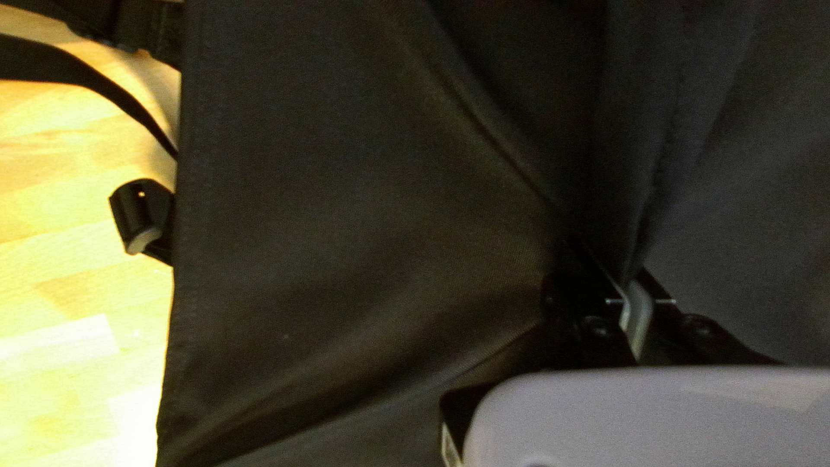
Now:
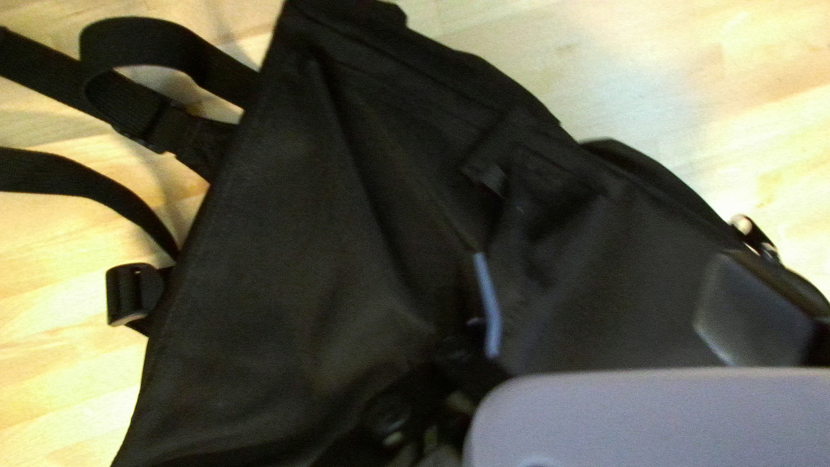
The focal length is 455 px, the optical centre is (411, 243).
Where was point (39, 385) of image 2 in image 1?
[31, 199]
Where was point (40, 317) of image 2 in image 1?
[36, 114]
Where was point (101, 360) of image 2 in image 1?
[104, 176]
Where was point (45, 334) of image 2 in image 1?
[40, 136]
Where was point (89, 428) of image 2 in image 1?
[86, 258]
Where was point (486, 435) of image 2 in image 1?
on the gripper
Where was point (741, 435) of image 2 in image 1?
on the gripper
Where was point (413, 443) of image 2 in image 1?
on the gripper
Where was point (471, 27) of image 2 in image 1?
out of view
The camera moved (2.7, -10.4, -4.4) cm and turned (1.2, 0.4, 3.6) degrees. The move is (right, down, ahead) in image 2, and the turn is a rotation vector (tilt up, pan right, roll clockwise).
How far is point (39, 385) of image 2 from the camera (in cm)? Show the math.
In image 1: (31, 199)
Lens distortion: small
Without the rotation = (31, 199) rotated by (-1.2, -0.4, -3.6) degrees = (24, 233)
Disparity in y = 233 - 385 = -152 px
Pixels from centre = 233 - 243 = -10 px
Depth = (focal length * move down - pixels from centre * move ahead) / disparity = (455 * (-10.4) - (-10) * (-4.4)) / (-152) = (-4732 - 44) / (-152) = -4776 / (-152) = 31.4 cm
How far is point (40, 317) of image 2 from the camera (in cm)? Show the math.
In image 1: (36, 114)
Lens distortion: small
Without the rotation = (36, 114) rotated by (-1.2, -0.4, -3.6) degrees = (26, 147)
Disparity in y = 147 - 317 = -170 px
Pixels from centre = 147 - 243 = -96 px
Depth = (focal length * move down - pixels from centre * move ahead) / disparity = (455 * (-10.4) - (-96) * (-4.4)) / (-170) = (-4732 - 422.4) / (-170) = -5154.4 / (-170) = 30.3 cm
